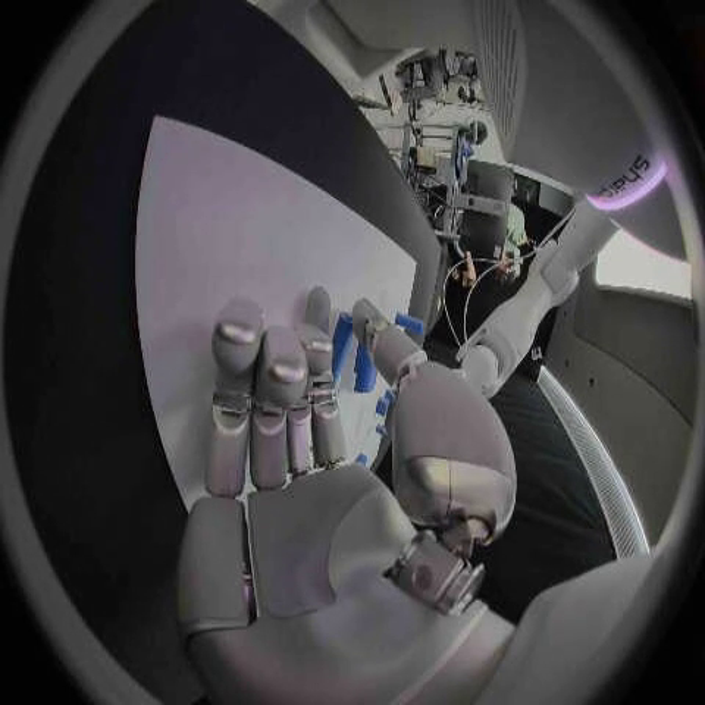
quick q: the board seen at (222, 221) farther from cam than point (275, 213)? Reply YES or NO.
NO.
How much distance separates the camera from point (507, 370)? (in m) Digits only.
0.342
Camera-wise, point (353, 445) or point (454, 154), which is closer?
point (353, 445)
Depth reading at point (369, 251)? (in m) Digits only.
0.186
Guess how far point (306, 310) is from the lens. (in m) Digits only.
0.131
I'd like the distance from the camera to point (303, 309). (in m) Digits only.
0.129
